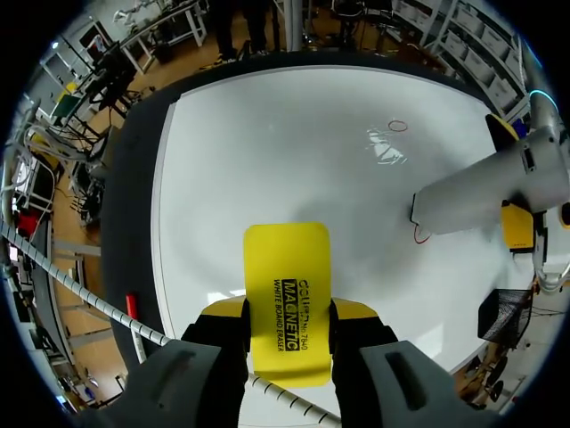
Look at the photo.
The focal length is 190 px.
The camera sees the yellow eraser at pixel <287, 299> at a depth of 0.094 m.
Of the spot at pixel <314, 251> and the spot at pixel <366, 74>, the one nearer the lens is the spot at pixel <314, 251>.
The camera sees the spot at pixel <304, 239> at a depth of 0.099 m.
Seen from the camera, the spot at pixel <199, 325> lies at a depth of 0.067 m.
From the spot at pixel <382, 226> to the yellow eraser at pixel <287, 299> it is 0.151 m.
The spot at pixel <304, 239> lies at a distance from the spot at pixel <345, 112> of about 0.220 m.
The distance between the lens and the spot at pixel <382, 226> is 0.196 m.
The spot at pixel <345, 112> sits 0.230 m from the camera.
